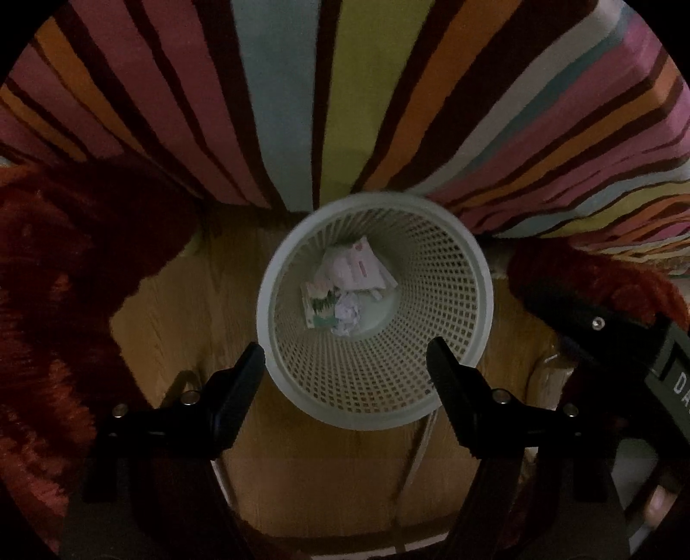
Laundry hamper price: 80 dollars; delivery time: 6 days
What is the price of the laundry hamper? The laundry hamper costs 80 dollars.
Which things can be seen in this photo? There is a pale perforated basket with bits of litter in it, a striped fabric, fluffy red material, a wooden floor and black gripper fingers.
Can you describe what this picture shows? A black gripper is held over a round basket with some litter inside, standing on a wooden floor between striped cloth and shaggy red fabric.
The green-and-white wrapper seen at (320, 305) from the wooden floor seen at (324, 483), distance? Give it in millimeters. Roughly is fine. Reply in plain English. From the green-and-white wrapper seen at (320, 305) to the wooden floor seen at (324, 483) it is 482 mm.
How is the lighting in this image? Dim, with dark corners
